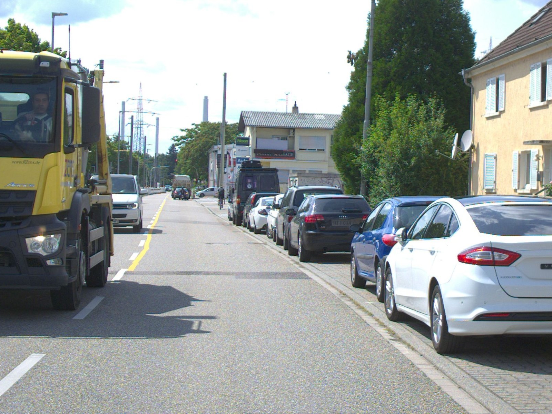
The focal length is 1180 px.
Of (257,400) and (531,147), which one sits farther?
(531,147)

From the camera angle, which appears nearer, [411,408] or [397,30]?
[411,408]

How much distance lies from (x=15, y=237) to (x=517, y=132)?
31228 millimetres

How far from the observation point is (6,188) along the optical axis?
1382 cm

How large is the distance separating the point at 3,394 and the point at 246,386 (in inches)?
72.7

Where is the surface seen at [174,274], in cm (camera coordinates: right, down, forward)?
(-184, 120, 2131)

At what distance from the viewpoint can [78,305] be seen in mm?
15112

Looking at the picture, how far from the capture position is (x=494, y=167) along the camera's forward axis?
146 feet

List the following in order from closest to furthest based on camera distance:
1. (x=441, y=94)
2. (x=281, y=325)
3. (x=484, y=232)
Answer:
1. (x=484, y=232)
2. (x=281, y=325)
3. (x=441, y=94)

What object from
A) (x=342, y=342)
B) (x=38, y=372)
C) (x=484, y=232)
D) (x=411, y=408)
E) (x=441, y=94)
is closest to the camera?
(x=411, y=408)

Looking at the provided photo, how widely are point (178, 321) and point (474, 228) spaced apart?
4321mm

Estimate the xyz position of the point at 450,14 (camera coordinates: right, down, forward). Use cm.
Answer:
(900, -985, 6081)

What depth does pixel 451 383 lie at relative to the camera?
966cm

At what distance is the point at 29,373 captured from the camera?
381 inches

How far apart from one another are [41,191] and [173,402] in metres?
5.86

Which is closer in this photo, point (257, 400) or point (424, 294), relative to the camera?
point (257, 400)

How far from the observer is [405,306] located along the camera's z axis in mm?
13748

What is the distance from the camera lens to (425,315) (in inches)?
485

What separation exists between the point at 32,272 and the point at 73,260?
0.51 metres

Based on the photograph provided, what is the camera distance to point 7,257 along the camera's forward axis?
45.8 feet

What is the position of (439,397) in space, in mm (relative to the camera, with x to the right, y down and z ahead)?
(1224, 1420, 8881)

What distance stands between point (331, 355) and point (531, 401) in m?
2.79

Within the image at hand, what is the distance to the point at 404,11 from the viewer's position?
59977 mm
